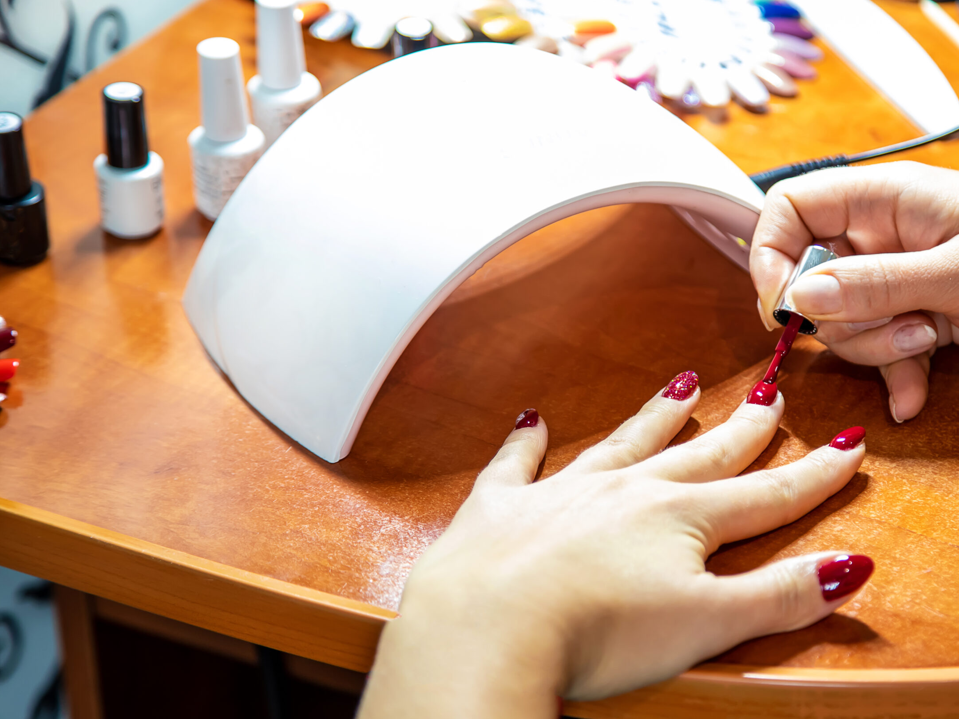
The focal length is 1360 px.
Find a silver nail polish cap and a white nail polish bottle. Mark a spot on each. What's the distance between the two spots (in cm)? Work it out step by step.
Silver nail polish cap: pixel (800, 269), depth ~ 46.0 cm
White nail polish bottle: pixel (221, 128), depth ~ 50.8 cm
Offset in the image plane ~ 21.4 cm
Depth offset = 50.8 - 46.0 = 4.8 cm
Distance = sqrt(offset in the image plane**2 + depth offset**2) = sqrt(21.4**2 + 4.8**2) = 21.9 cm
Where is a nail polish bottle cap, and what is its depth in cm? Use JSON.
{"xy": [222, 89], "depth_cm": 49.9}
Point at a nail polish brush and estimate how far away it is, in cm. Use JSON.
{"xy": [790, 324], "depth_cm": 46.9}
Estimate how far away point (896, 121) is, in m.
0.605
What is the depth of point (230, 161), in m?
0.512
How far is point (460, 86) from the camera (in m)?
0.457
